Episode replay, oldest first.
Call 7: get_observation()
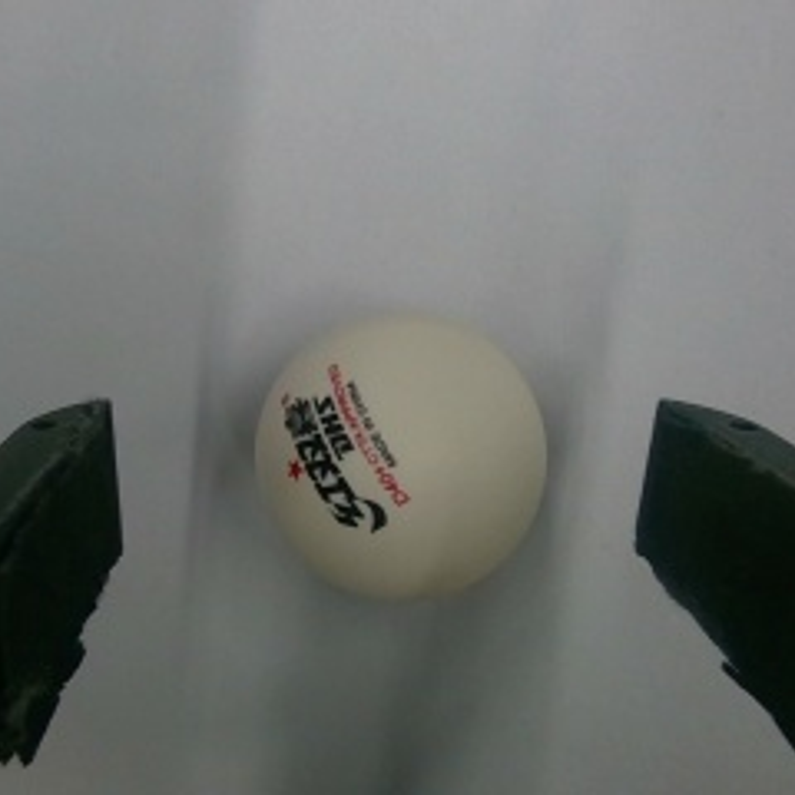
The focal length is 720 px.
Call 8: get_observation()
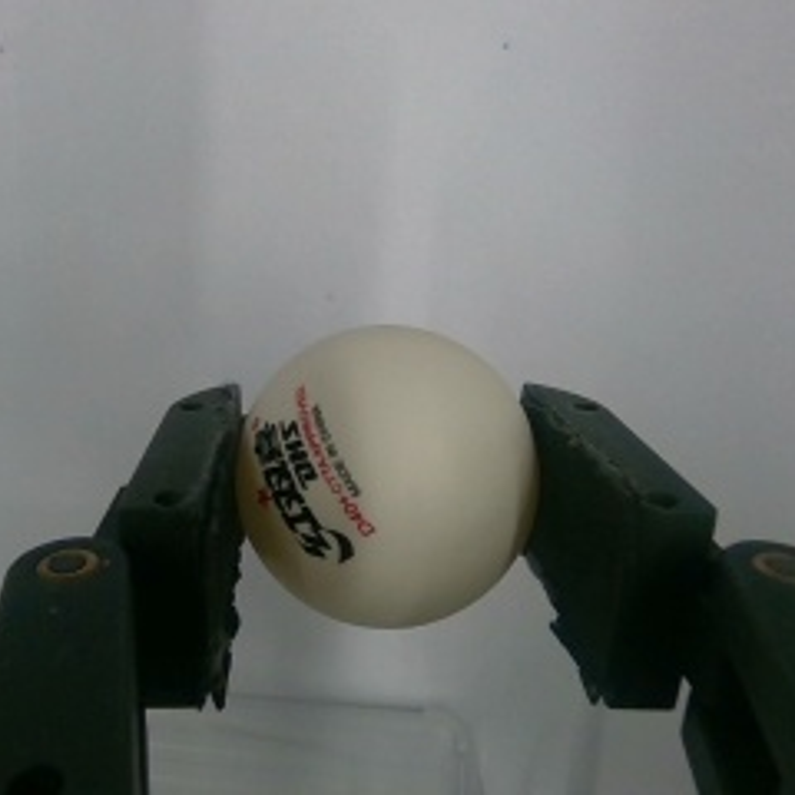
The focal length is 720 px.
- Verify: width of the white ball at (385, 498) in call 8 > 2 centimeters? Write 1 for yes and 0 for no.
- 1
